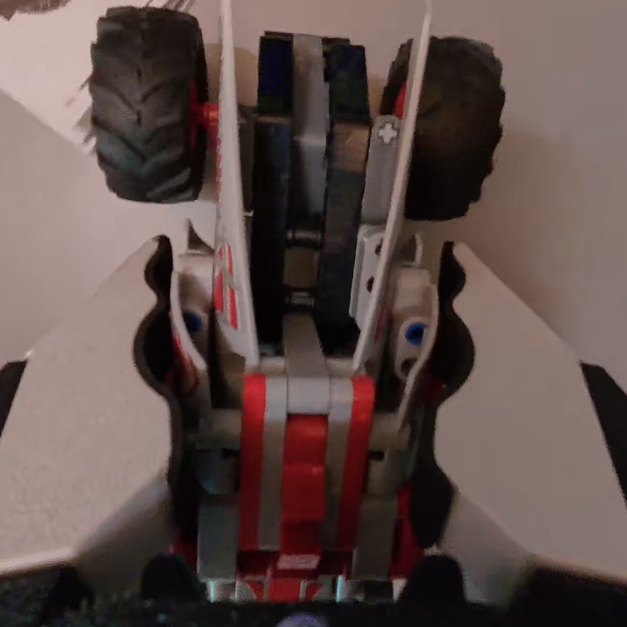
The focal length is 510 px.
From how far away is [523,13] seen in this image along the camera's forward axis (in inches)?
7.34

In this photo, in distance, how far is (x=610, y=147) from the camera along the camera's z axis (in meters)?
0.200

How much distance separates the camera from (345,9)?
18.4 centimetres

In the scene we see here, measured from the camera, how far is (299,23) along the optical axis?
7.28 inches

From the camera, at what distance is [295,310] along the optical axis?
120 mm

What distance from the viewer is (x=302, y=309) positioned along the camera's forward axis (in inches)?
4.75

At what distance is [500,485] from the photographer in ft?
0.234

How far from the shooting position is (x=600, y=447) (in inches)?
3.04

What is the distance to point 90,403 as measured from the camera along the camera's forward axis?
0.082 meters
